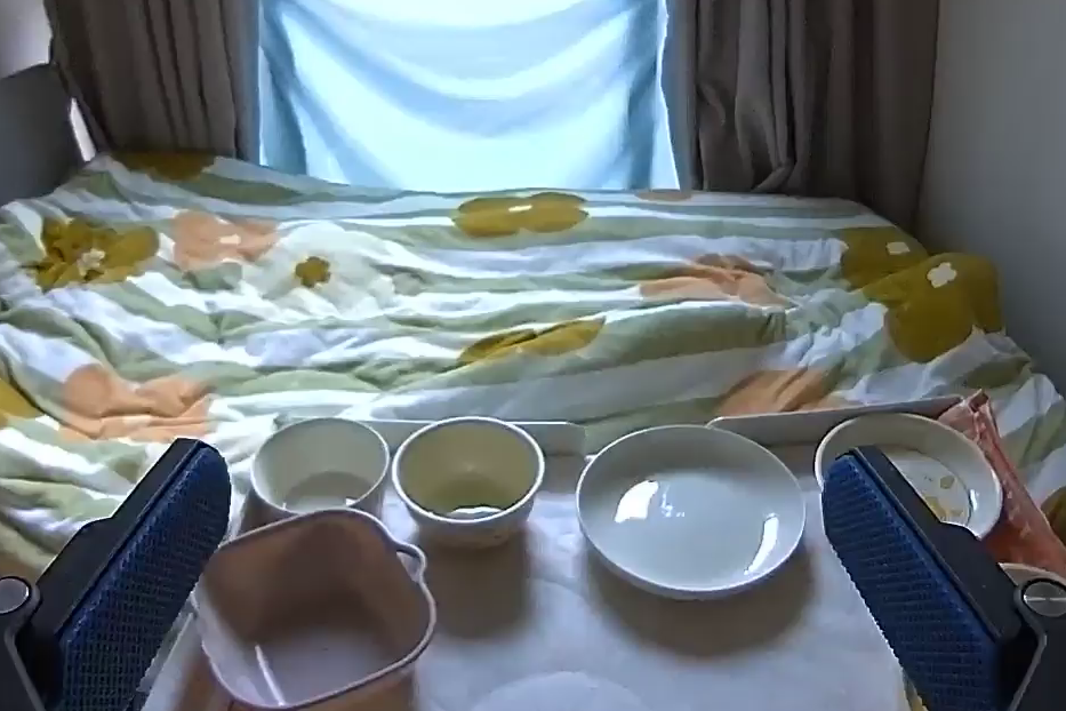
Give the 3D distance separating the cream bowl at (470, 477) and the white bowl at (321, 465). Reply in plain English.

The distance from the cream bowl at (470, 477) to the white bowl at (321, 465) is 12.9 cm.

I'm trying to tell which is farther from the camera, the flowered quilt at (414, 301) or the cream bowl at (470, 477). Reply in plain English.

For the flowered quilt versus the cream bowl at (470, 477), the deeper object is the flowered quilt.

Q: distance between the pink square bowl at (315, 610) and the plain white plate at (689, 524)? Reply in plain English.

The plain white plate at (689, 524) lies at a distance from the pink square bowl at (315, 610) of about 30.1 cm.

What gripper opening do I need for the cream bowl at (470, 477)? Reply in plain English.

A gripper closing on the cream bowl at (470, 477) needs an opening of about 11.6 cm.

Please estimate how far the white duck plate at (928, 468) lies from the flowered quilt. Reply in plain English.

The real-world distance between the white duck plate at (928, 468) and the flowered quilt is approximately 83.9 cm.

